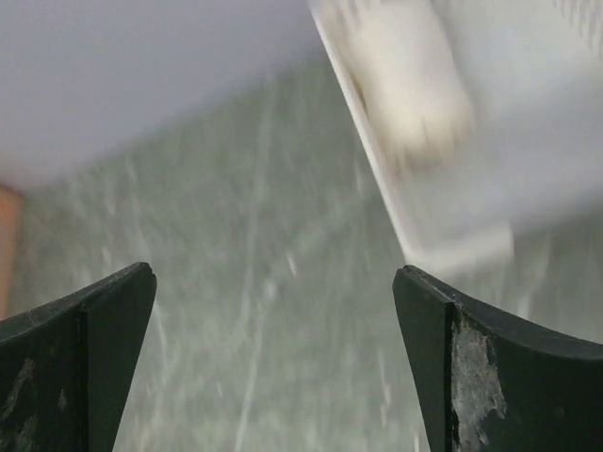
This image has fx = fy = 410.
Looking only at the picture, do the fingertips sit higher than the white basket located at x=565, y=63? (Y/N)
N

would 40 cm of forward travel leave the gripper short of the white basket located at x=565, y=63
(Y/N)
N

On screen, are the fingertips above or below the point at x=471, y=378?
above

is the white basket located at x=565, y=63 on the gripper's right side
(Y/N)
Y

